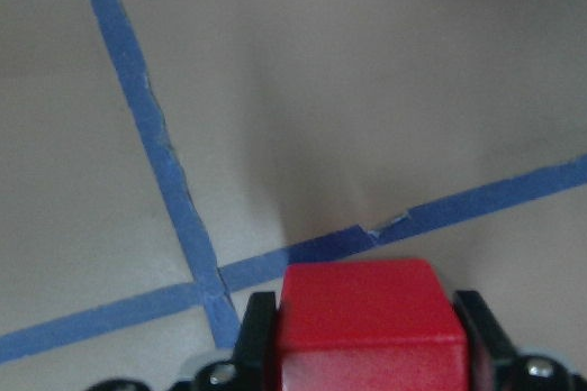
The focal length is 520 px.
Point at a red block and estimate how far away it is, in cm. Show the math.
Position in the image: (371, 330)
Endpoints: (278, 330), (462, 330)
Size in pixels = 462 - 278 = 184 px
Physical size ≈ 4.6 cm
Distance = focal length × physical size / size in pixels = 520 × 4.6 / 184 = 13.0 cm
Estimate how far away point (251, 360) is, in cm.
11.8
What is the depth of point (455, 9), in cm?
16.3
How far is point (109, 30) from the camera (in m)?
0.16
